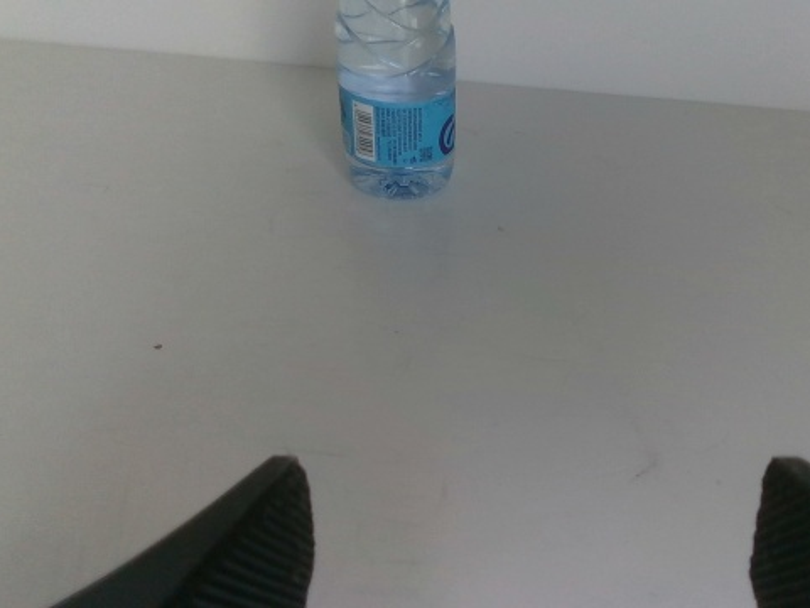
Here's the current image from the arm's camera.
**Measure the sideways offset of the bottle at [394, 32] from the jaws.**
Roughly 62 mm to the left for the bottle at [394, 32].

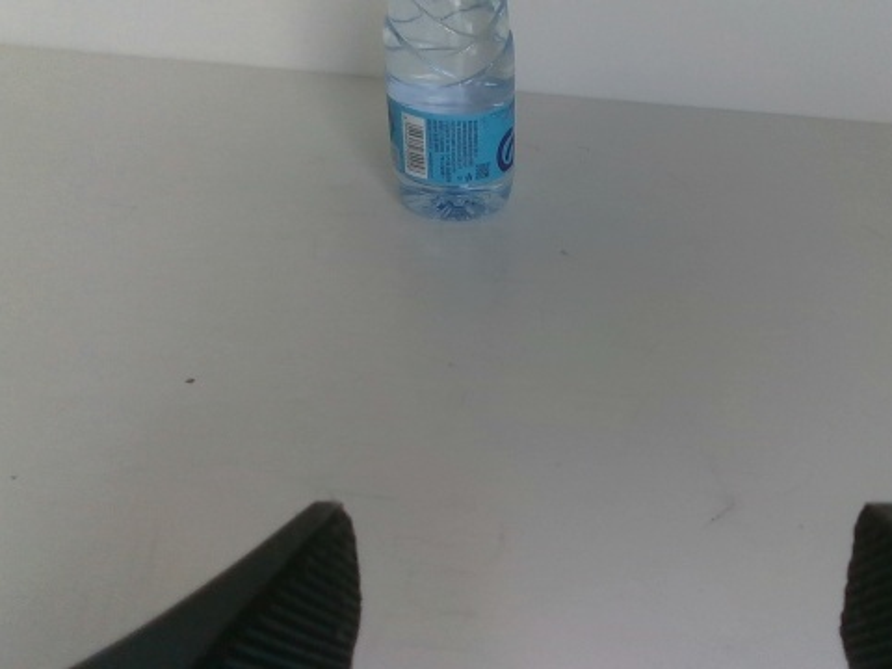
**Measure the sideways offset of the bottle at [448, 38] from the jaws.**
Roughly 62 mm to the left for the bottle at [448, 38].

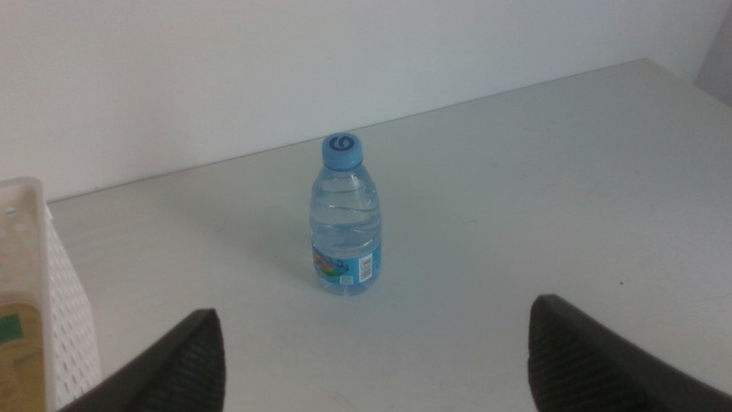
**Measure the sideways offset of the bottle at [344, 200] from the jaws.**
Roughly 21 mm to the left for the bottle at [344, 200].

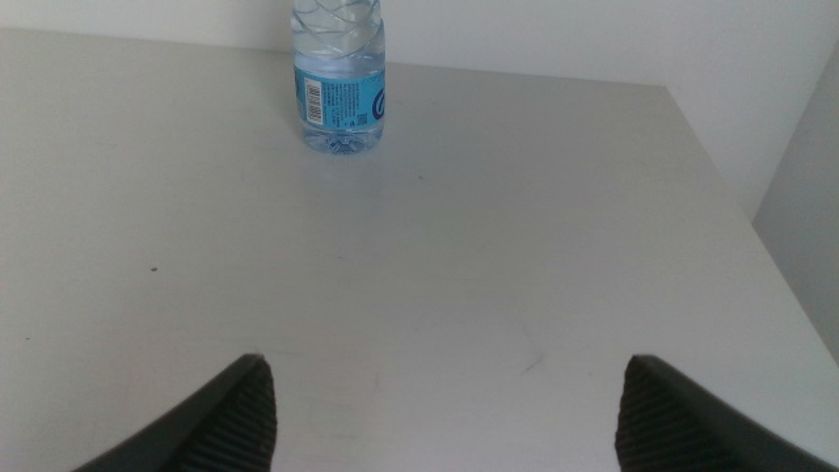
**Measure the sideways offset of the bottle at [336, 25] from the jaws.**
Roughly 63 mm to the left for the bottle at [336, 25].

